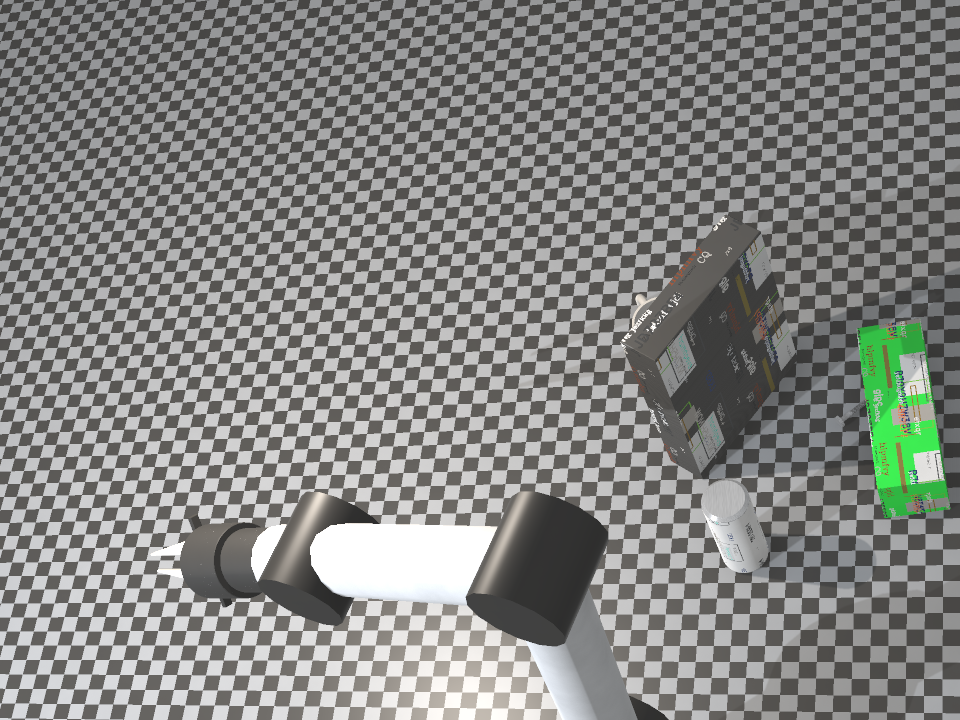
How far away does the box at pixel (712, 346) sit from the point where this was shot?
2.18 m.
Between pixel (922, 475) and pixel (709, 151), what's closest to the camera?
Pixel (922, 475).
depth of the can at pixel (734, 525)
2.14 m.
Give me the direct distance from the can at pixel (734, 525) to the box at pixel (712, 346).
0.20 m.
Quick one: depth of pixel (886, 485)?
2.16 m.
